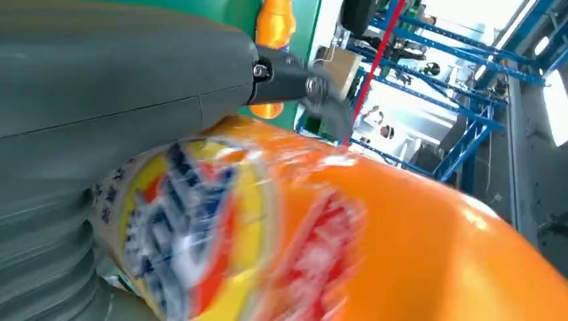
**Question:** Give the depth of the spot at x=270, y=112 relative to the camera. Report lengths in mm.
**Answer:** 640 millimeters

